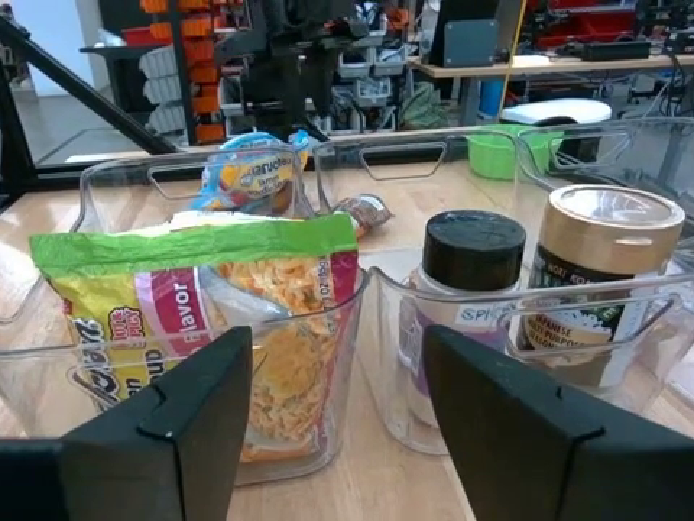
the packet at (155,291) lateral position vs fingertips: 58 millimeters to the left
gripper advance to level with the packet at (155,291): 52 millimeters
